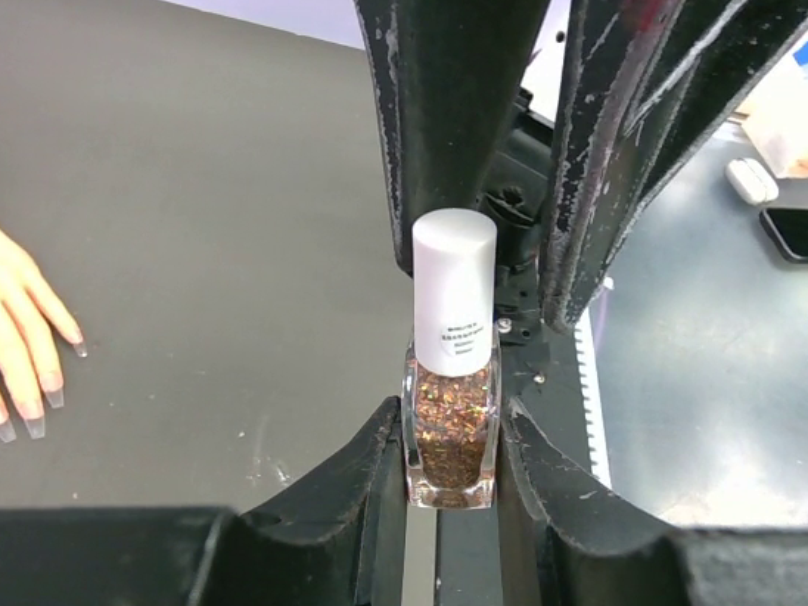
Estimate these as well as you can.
Question: Is the bottle at x=451, y=364's width under 0.86 cm? Reply YES or NO.
Answer: NO.

Question: To pick up the white cap at x=451, y=239, how wide is it across? (in cm)
Answer: 1.5 cm.

Question: Where along the depth axis is the white cap at x=451, y=239, counting from the camera? (in cm)
Answer: 10.1 cm.

Question: Judging from the image, how far is the bottle at x=451, y=364 from the white cap at x=451, y=239? (in cm)
Answer: 2.7 cm.

Question: From where this photo was taken, how far away is the bottle at x=451, y=364? (in cm)
Answer: 11.5 cm.

